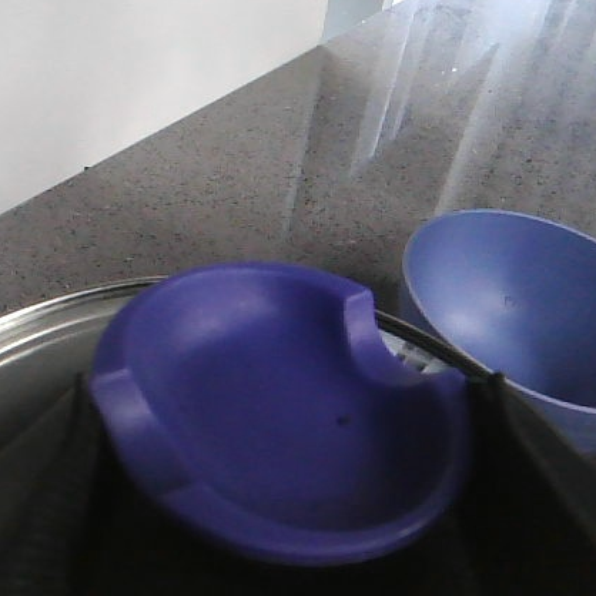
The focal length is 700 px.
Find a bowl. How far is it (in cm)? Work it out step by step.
Pixel: (263, 414)
Edges: (147, 291), (414, 536)
Apparent size = √((414 − 147)² + (536 − 291)²) = 362 px
Physical size ≈ 5.9 cm
Distance from the camera = focal length × physical size / apparent size = 700 × 5.9 / 362 = 11.4 cm
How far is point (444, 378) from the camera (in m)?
0.116
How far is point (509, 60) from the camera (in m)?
0.800
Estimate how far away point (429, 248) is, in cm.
38.9
